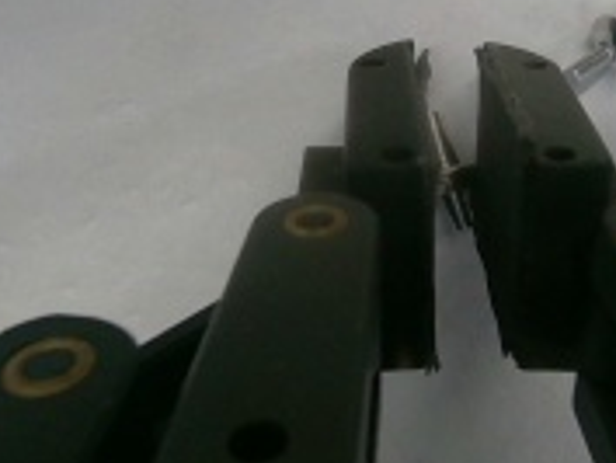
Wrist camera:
closest to lens, point (506, 457) or point (506, 102)	point (506, 102)
straight-line distance point (506, 457) to point (506, 102)	0.054m
distance from camera to point (440, 422)	0.110m
